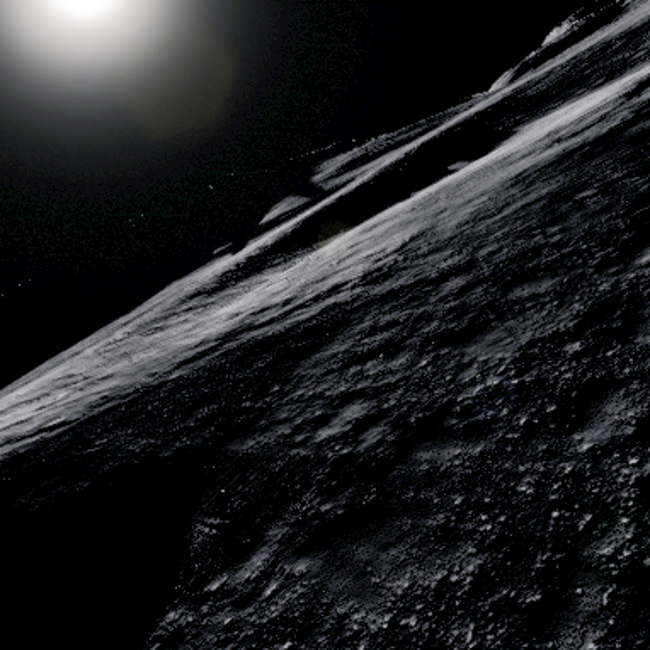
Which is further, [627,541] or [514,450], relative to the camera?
[514,450]

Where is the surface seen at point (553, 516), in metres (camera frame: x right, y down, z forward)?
(2.24, 1.86, 5.09)

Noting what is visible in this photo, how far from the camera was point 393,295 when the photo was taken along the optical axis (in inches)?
494

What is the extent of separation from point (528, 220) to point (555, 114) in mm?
22198

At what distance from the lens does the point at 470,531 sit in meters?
5.51

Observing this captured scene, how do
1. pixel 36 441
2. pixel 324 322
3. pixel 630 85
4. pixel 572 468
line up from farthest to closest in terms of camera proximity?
pixel 630 85, pixel 36 441, pixel 324 322, pixel 572 468

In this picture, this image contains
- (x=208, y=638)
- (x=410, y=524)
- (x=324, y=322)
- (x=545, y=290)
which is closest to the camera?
(x=410, y=524)

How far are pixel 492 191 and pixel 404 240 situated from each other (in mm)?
3248

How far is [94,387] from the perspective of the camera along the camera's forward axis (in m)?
17.8

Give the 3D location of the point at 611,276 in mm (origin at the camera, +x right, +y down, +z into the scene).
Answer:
(4691, -794, 8271)

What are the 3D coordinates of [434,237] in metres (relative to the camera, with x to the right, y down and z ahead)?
(3.20, -2.52, 15.19)

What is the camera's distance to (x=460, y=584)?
5085 mm

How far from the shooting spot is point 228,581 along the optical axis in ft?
23.3

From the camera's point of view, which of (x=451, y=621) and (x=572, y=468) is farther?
(x=572, y=468)

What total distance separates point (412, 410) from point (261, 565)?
2820mm

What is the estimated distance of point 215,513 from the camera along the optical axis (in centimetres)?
857

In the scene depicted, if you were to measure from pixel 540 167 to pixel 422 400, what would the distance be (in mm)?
11300

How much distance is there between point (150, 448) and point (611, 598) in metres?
9.18

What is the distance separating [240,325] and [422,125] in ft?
222

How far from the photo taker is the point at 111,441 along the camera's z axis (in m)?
12.6

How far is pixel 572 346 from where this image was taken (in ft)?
23.6

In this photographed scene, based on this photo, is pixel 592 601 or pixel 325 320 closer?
pixel 592 601

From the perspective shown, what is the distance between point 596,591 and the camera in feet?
14.1
